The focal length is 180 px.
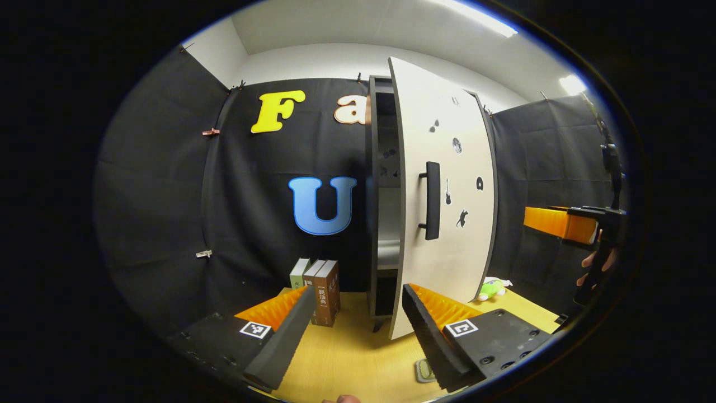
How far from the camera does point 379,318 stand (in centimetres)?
43.4

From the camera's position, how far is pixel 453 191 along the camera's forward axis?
359 mm

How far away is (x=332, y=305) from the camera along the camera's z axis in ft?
1.724

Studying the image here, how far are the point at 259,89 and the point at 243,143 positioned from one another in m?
0.416

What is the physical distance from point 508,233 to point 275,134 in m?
1.712

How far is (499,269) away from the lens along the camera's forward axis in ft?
3.347

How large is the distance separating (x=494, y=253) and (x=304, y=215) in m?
1.371

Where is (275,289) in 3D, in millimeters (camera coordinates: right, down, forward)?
(-429, 512, 769)

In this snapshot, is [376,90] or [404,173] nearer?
[404,173]

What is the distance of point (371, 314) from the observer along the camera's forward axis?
439 mm

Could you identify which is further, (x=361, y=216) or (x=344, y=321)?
(x=361, y=216)

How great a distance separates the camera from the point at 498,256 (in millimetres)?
1014

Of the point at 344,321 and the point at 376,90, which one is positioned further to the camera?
the point at 344,321

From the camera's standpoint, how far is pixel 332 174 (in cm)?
82.6

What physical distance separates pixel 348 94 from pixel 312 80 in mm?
251

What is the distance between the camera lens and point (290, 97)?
0.767 m

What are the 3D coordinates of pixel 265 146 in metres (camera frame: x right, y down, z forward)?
(-0.449, -0.317, 0.754)
